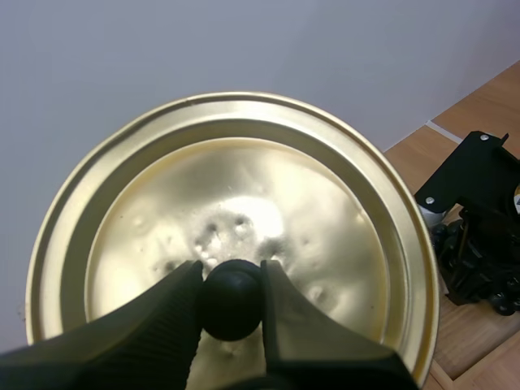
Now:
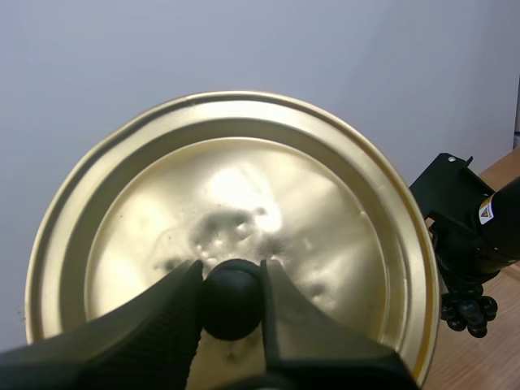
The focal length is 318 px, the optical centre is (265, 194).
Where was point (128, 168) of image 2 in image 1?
moved
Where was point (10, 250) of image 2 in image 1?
out of view
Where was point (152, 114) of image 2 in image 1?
moved
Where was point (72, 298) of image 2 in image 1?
moved
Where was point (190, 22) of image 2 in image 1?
out of view
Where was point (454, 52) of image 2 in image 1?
out of view
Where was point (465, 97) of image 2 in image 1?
out of view
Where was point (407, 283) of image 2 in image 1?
moved
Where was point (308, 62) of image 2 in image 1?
out of view
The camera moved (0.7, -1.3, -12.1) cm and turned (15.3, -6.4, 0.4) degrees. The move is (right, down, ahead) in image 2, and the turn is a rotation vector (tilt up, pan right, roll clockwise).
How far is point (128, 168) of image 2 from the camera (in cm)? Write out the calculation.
In image 1: it moved, so can't triangulate
Estimated depth ≈ 14.7 cm
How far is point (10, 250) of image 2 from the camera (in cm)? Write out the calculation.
In image 1: out of view, so can't triangulate
Estimated depth ≈ 35.3 cm
